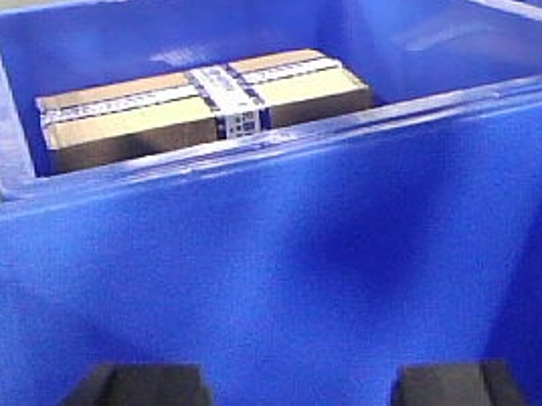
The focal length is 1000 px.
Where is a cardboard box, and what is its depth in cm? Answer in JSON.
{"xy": [144, 116], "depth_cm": 74.2}
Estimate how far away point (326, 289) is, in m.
0.460
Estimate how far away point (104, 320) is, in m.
0.421
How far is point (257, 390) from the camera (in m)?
0.464
